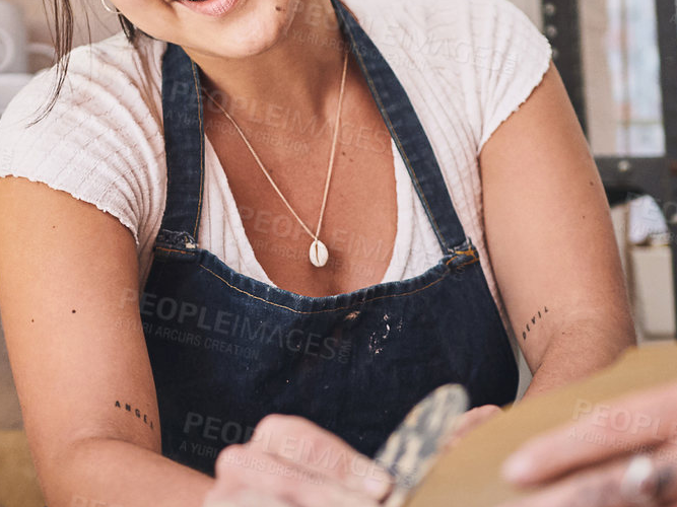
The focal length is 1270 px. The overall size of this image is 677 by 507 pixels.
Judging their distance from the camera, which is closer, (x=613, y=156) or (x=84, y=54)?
(x=84, y=54)

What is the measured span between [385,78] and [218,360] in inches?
13.9

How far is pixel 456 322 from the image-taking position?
4.13 feet

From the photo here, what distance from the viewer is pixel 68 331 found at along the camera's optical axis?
1012 millimetres

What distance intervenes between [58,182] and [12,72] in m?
0.65

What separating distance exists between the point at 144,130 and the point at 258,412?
292mm

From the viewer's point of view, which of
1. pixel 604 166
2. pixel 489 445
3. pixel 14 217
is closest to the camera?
pixel 489 445

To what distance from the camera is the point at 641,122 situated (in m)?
2.68

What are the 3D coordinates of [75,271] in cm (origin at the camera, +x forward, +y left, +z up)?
(104, 22, -1)

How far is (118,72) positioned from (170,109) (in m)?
0.06

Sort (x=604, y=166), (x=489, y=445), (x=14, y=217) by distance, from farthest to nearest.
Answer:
(x=604, y=166), (x=14, y=217), (x=489, y=445)

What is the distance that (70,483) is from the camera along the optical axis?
0.92m

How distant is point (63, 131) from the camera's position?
1.12m

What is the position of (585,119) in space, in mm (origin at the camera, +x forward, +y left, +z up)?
(1966, -379, 208)

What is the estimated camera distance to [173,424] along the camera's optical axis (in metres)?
1.24

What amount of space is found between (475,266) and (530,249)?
61 millimetres

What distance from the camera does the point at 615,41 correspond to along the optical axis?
282 centimetres

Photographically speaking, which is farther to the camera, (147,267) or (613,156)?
(613,156)

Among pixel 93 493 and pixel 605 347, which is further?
pixel 605 347

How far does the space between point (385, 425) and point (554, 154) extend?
32 centimetres

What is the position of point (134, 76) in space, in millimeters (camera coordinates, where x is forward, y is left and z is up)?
(1266, 206, 178)

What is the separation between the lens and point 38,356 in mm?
1016

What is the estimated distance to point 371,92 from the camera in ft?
4.41
